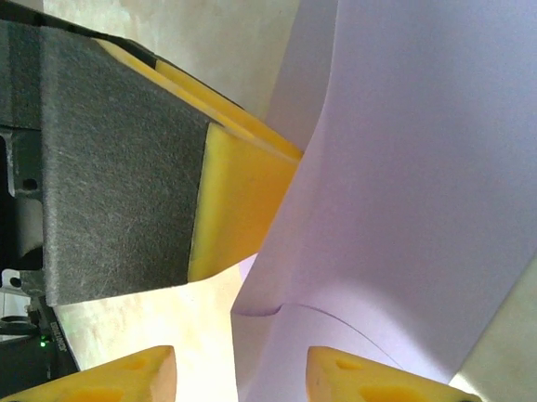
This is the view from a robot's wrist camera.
Along the approach direction, how far is the paper near [403, 234] past the fingertips (cm)? 2.5
Relative to the gripper, how far over to the left or right is the paper near [403, 234] (cm)? Use signs: + is right. 4.7
Up or down, and how much, to bring the fingers in line with the paper near [403, 234] in the wrist camera picture (cm)? Positive means up. 2.5
